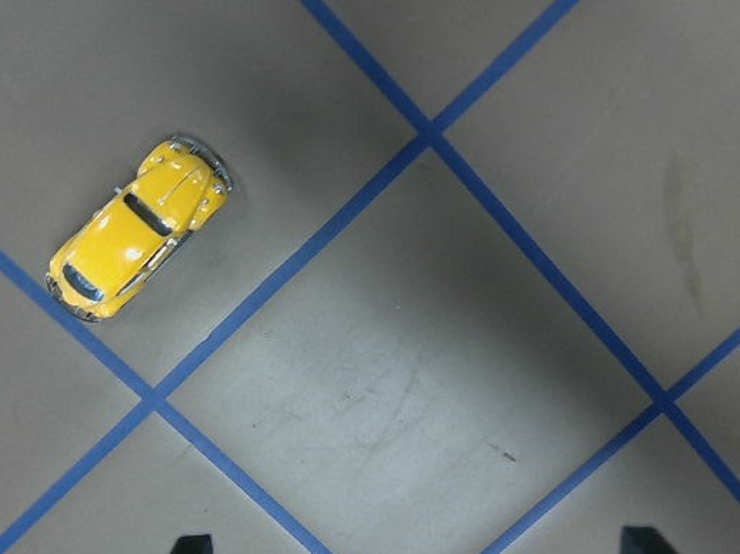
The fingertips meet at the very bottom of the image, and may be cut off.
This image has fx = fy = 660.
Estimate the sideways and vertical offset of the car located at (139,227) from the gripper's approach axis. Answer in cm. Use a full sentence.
In gripper coordinates, pointing the fingers straight at the car located at (139,227) calls for a shift of 13.4 cm to the left and 8.0 cm up.
